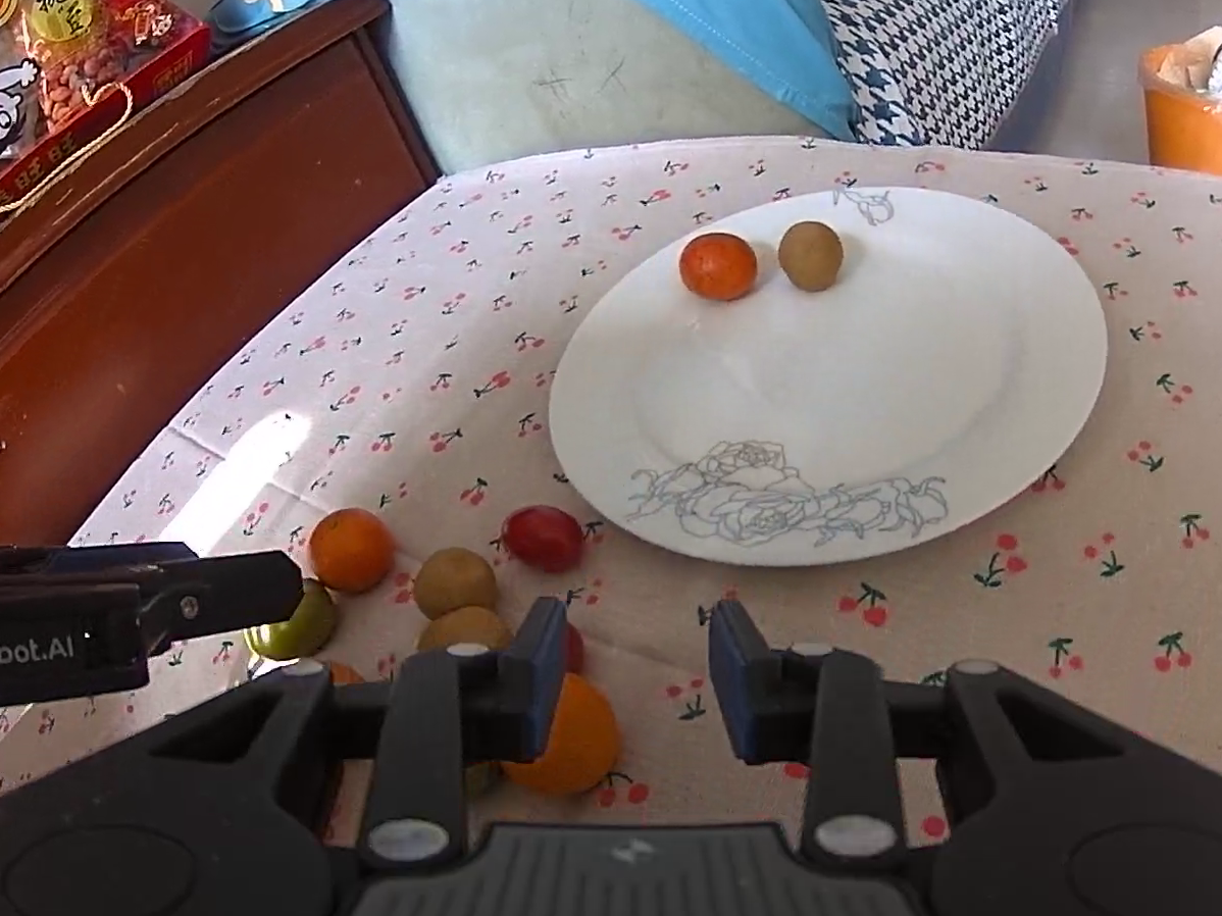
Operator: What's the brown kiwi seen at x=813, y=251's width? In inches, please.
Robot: Around 1.0 inches, I'd say.
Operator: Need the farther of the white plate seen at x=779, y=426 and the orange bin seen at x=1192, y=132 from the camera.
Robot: The orange bin is farther.
